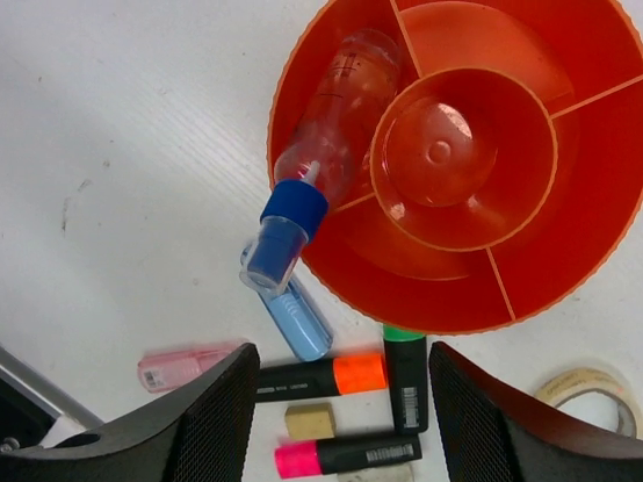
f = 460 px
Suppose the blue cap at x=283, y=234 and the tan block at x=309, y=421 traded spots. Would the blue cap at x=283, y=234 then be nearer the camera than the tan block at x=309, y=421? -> No.
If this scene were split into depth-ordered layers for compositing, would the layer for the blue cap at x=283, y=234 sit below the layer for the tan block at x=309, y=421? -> No.
